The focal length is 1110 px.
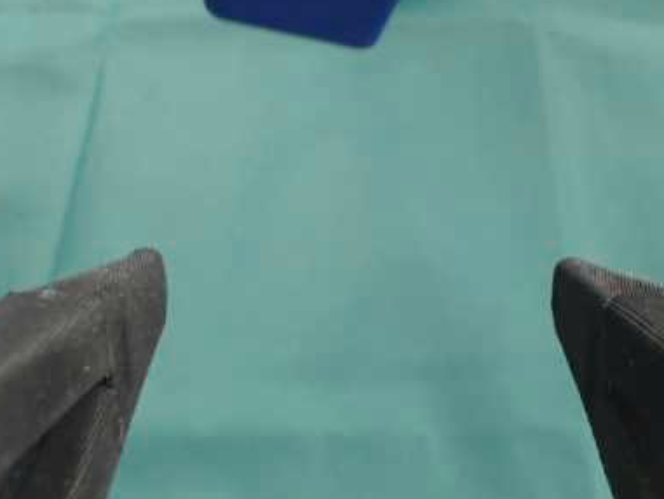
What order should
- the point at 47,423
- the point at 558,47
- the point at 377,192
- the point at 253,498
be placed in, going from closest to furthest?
the point at 47,423 → the point at 253,498 → the point at 377,192 → the point at 558,47

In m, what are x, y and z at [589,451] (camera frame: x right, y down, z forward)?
(0.105, 0.082, 0.449)

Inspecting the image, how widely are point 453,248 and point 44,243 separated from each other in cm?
19.1

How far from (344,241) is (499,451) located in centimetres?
12.5

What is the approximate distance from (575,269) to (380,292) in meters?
0.34

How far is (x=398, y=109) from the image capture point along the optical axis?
570 mm

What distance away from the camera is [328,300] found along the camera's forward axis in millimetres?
498

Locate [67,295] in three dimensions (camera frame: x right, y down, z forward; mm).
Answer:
(-32, 6, 134)

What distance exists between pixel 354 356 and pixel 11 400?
379 millimetres

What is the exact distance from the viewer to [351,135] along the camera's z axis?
56.0cm

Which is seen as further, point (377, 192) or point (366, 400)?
point (377, 192)

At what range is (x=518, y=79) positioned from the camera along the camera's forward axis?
58.1 centimetres

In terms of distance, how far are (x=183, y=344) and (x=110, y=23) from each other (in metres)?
0.22

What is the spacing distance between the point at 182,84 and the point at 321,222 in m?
0.12

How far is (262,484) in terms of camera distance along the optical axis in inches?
17.50

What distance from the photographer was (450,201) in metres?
0.53

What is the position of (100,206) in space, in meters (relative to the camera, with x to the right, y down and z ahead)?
(-0.111, -0.020, 0.534)

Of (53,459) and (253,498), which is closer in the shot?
(53,459)

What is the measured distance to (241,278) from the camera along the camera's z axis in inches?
19.94

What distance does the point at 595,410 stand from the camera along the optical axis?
149 mm

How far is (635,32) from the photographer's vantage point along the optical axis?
1.980 feet

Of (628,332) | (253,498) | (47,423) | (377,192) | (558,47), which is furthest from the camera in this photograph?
(558,47)

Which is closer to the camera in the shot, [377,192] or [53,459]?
[53,459]
